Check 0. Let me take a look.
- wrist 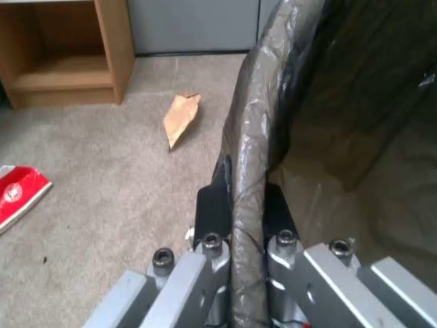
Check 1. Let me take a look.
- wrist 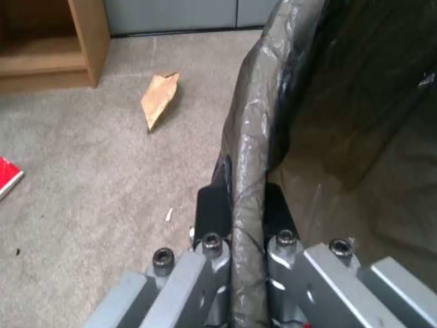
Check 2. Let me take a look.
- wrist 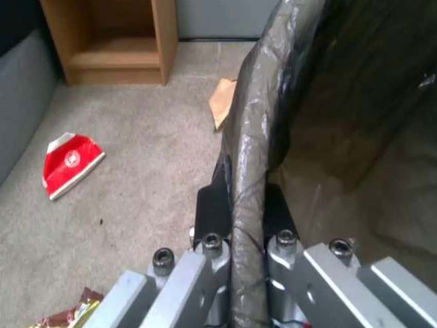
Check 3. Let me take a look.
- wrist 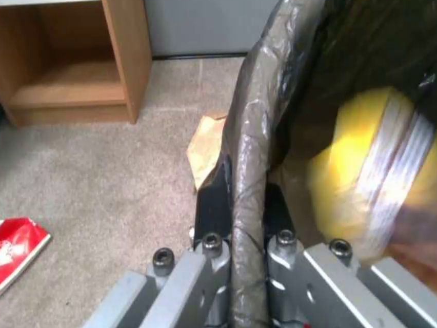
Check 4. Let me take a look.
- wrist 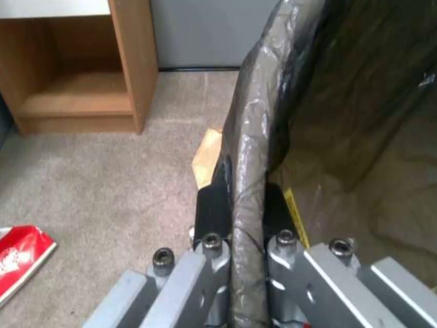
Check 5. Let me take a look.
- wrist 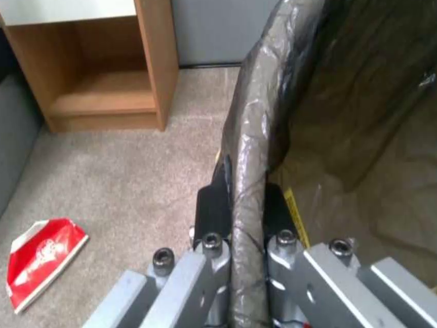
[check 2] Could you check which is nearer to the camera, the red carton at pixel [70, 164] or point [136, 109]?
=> red carton at pixel [70, 164]
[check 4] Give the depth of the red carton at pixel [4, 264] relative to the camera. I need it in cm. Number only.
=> 51.7
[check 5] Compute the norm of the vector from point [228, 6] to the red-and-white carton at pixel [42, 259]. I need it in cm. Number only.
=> 81.8
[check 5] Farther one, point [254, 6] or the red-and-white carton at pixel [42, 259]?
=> point [254, 6]
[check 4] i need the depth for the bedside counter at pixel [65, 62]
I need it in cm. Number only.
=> 96.0
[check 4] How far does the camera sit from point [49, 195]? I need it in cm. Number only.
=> 66.7
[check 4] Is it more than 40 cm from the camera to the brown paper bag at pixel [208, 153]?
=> Yes
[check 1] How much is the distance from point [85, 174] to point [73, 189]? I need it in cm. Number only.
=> 4.4
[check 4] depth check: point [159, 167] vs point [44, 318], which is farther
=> point [159, 167]
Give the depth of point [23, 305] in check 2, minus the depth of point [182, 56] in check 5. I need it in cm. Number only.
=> -52.5
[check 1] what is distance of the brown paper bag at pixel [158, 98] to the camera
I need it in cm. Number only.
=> 79.2
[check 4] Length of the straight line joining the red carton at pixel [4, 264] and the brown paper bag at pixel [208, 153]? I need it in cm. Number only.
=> 49.5
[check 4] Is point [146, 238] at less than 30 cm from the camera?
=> No
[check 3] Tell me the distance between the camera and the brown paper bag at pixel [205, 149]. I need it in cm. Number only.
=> 65.2
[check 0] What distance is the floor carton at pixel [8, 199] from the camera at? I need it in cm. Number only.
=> 64.0
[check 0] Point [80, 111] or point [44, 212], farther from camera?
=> point [80, 111]
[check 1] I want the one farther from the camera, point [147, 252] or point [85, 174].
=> point [85, 174]
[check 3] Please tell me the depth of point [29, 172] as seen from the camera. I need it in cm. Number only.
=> 68.5
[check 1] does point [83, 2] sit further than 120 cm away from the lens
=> No
